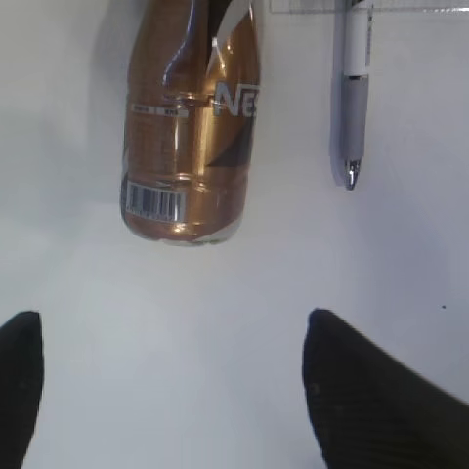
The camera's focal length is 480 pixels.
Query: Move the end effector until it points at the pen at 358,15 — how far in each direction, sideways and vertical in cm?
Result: Go 8.3 centimetres to the right and 8.0 centimetres up.
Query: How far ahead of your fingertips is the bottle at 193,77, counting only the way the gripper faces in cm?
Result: That'd be 9.4 centimetres.
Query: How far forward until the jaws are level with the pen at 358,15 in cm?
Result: 13.5 centimetres or so.
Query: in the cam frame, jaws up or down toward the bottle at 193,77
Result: Up in the wrist-cam view.
